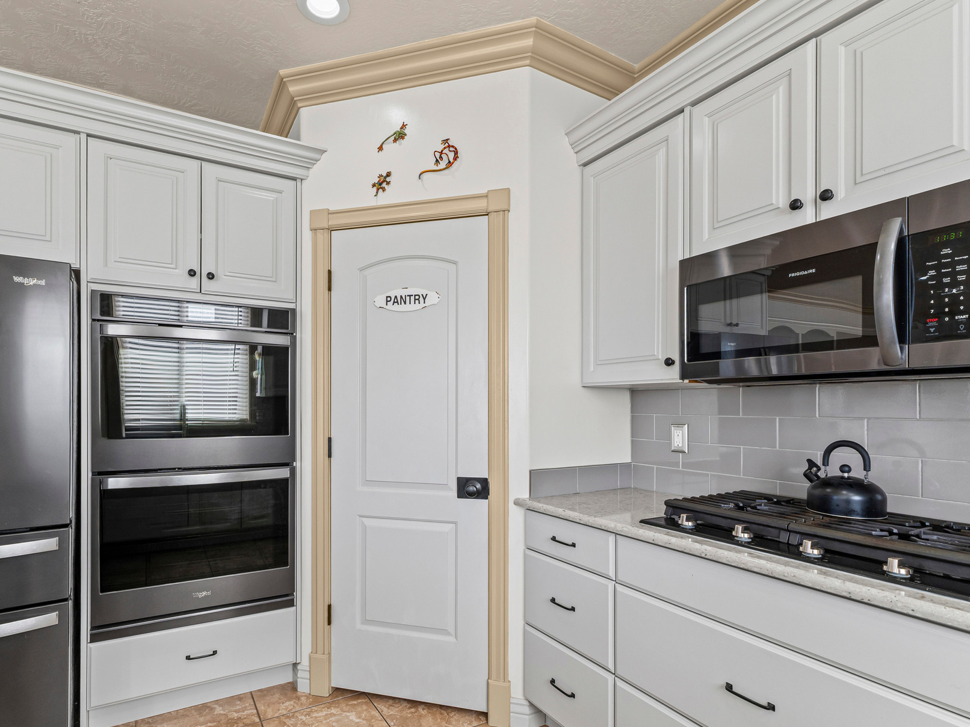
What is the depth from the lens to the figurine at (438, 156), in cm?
212.4
